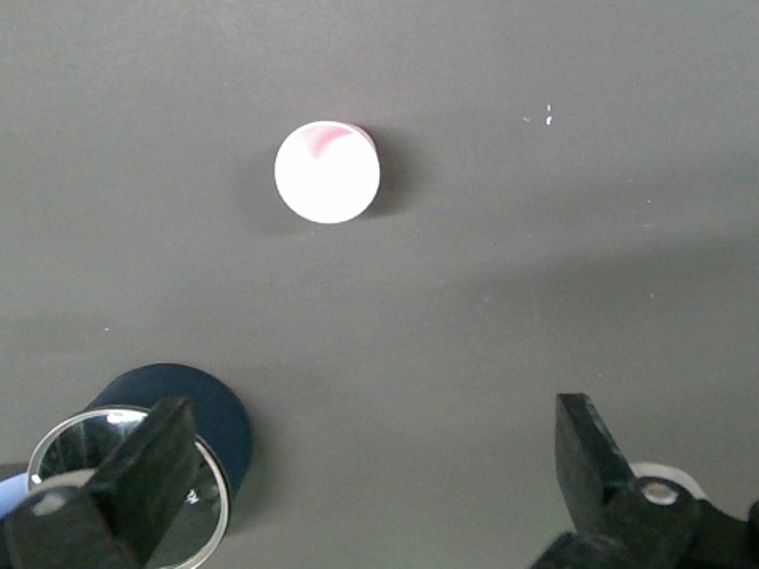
- where's the pale round disc from the tool tip, lateral vertical and depth
Give it in mm. Format: JSON Count right and down and forward as positive.
- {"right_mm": -61, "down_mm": -57, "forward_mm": 334}
- How far is the blue cup in front of your fingers, counting only the direction they point? Give it in mm. Format: JSON
- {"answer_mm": 372}
- Sideways distance, fingertips to the blue cup? Give it in mm. Format: JSON Use signs: + is right.
- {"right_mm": -162}
